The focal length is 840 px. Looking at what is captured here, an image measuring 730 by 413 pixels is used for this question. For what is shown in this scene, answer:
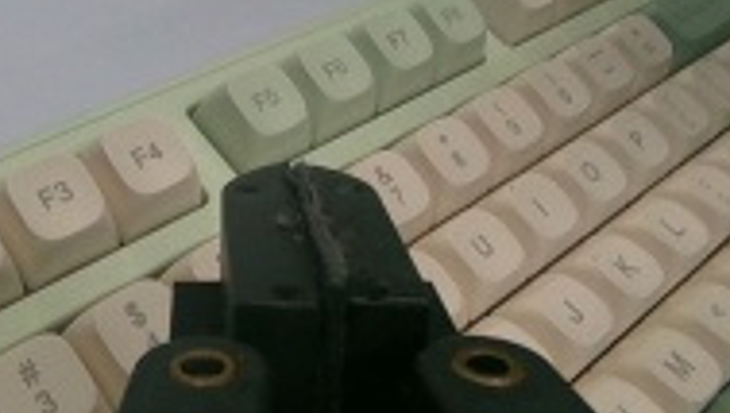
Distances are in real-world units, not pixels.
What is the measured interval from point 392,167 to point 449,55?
0.137 feet

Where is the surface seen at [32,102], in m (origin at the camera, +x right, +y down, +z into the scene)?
(-0.079, -0.025, 0.191)

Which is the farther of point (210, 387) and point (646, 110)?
point (646, 110)

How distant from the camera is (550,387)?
0.073 m

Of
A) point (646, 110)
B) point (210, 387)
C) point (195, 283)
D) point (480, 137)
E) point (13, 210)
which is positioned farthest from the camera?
point (646, 110)

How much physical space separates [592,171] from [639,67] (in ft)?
0.131

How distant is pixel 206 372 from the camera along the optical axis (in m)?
0.072

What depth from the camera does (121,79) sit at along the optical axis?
20.6cm

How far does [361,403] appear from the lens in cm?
8.0

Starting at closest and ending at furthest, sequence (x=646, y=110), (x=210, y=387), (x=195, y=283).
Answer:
(x=210, y=387) → (x=195, y=283) → (x=646, y=110)

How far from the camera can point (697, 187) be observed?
198 millimetres

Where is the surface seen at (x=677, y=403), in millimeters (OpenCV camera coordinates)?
(54, 35, 159)

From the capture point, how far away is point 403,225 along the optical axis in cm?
15.9

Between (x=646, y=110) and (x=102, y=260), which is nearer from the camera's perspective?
(x=102, y=260)

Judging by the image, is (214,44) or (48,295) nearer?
(48,295)

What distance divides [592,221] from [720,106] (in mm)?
58

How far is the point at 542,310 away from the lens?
0.161 meters

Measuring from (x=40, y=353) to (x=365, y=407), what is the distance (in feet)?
0.194

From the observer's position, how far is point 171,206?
14.4 cm

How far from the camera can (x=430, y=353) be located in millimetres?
77

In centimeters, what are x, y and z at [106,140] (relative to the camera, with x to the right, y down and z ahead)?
(-4.5, -1.1, 14.0)

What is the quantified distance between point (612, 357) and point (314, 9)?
0.437 ft
